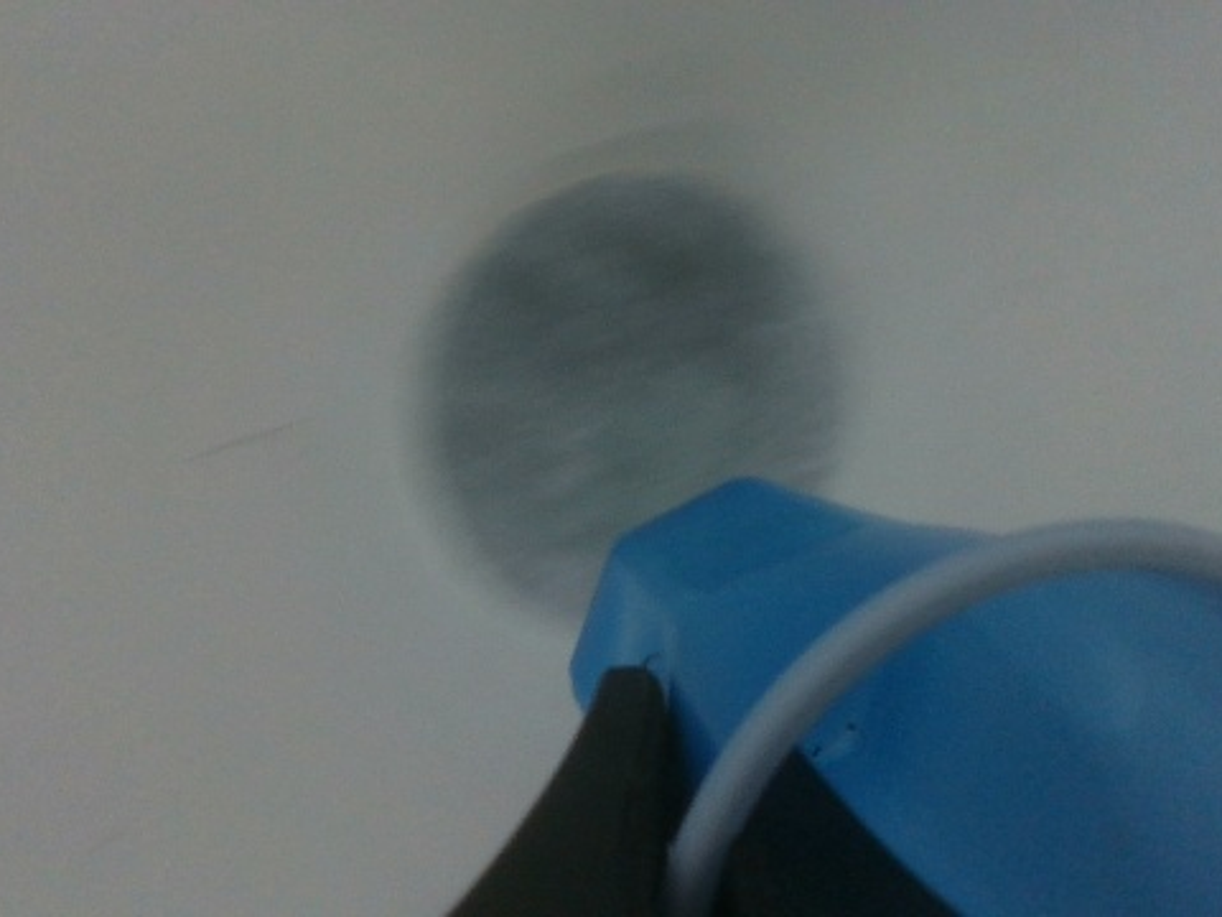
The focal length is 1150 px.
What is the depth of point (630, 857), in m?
0.080
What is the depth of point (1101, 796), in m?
0.170
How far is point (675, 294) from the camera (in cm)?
22.6
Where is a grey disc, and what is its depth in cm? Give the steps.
Position in the image: (630, 383)
Endpoints: (430, 477), (808, 272)
Size in the image = √((808 − 430)² + (477 − 272)²) = 430 px
Real size ≈ 8.7 cm
Distance = focal length × real size ÷ size in the image = 1150 × 8.7 ÷ 430 = 23.3 cm
